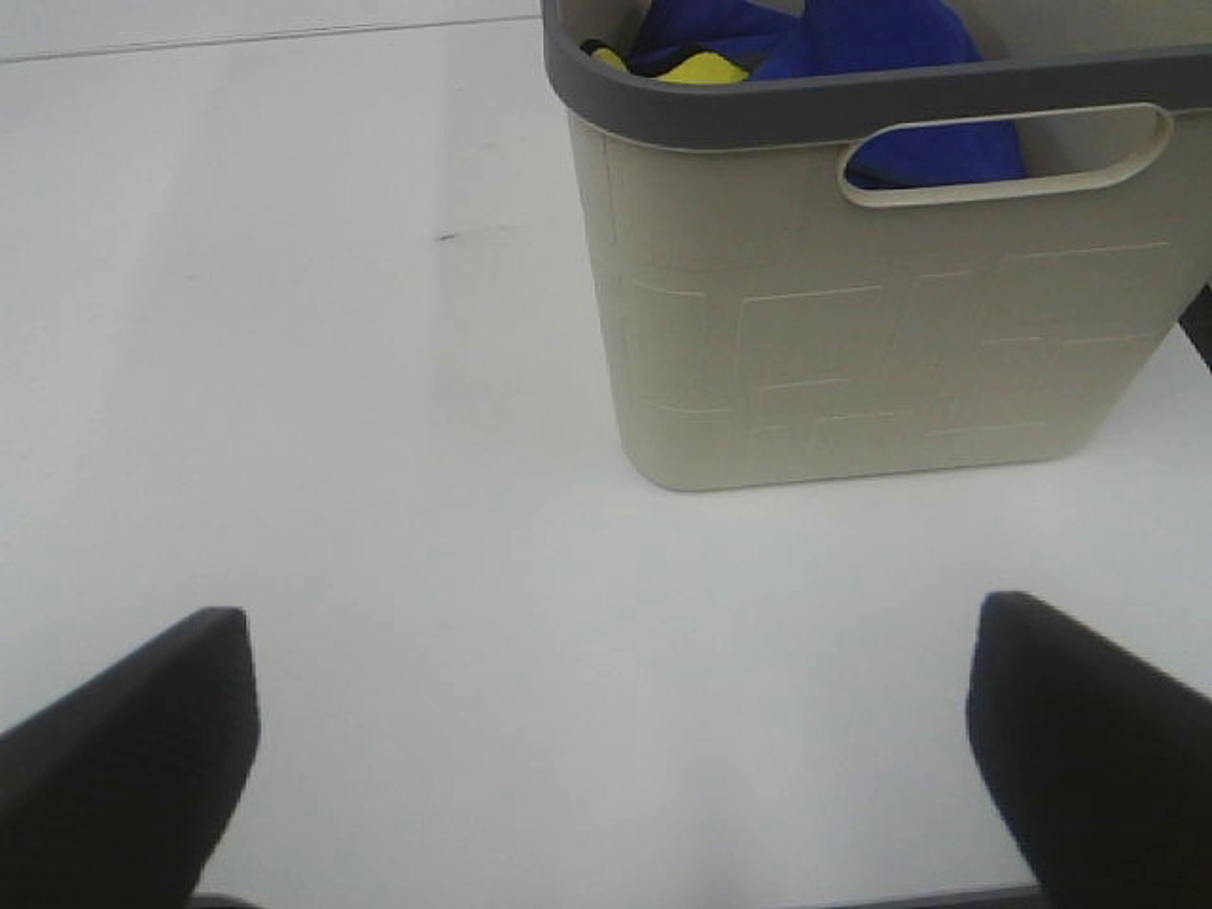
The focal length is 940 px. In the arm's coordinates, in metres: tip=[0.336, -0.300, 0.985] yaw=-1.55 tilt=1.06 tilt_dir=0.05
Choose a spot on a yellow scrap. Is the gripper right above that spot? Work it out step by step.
Yellow scrap: at (711, 65)
Going straight down, the gripper lands: below the image
Error right in the image ≈ 0.055 m
Error up in the image ≈ 0.416 m
Image right, in the arm's axes = (cos(yaw), sin(yaw)) = (cos(-1.55), sin(-1.55)) = (0.021, -1.000)
Image up, in the arm's axes = (-sin(yaw), cos(yaw)) = (1.000, 0.021)
Move = error right * image right + error up * image up = 0.055 * (0.021, -1.000) + 0.416 * (1.000, 0.021) = (0.417, -0.046) m
New position = tip + move = (0.336, -0.300) + (0.417, -0.046) = (0.753, -0.346) m
Length of the move = sqrt(0.417^2 + (-0.046)^2) = 0.420 m
Lined up (within 0.02 m)? 0.420 >= 0.02, so no
